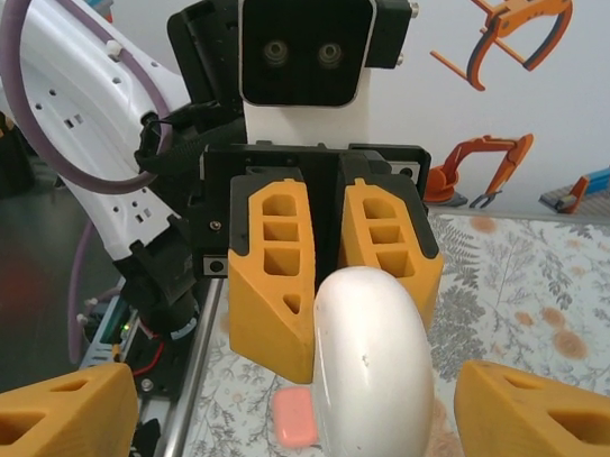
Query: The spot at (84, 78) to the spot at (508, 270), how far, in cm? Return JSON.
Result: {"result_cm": 57.3}
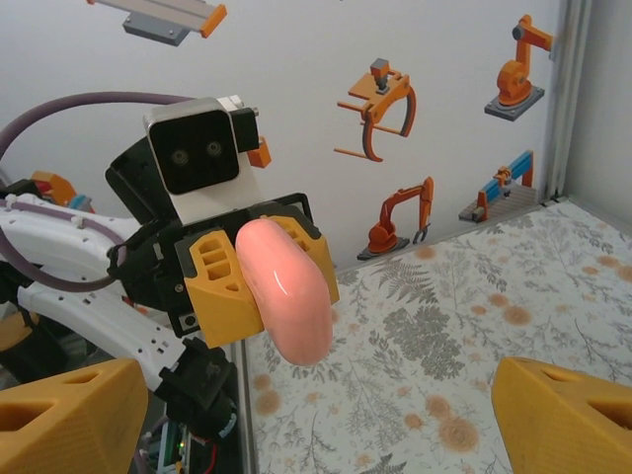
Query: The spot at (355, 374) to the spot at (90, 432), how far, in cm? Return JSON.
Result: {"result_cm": 54.9}
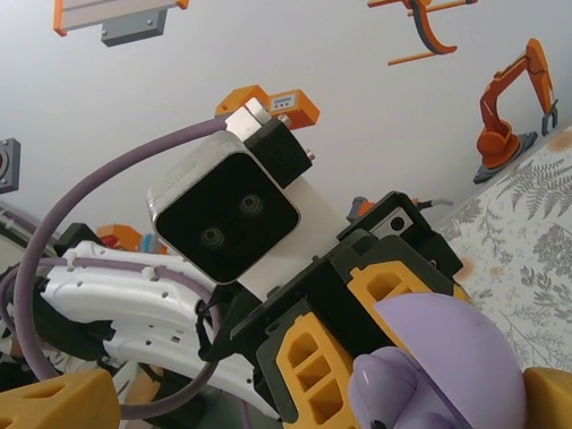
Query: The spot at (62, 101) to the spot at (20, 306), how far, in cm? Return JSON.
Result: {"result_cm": 49.1}
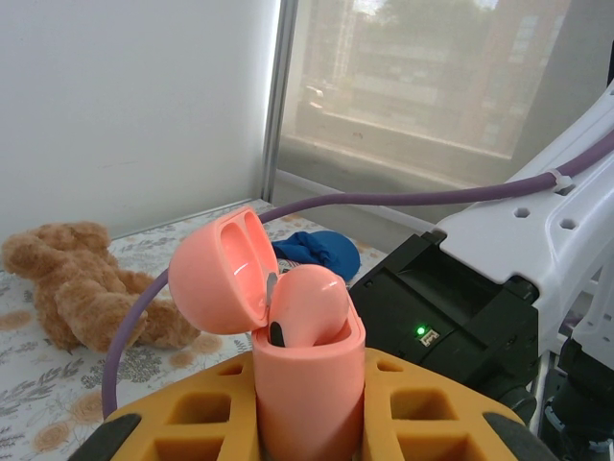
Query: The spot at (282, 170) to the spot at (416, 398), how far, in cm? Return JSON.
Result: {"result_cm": 103.4}
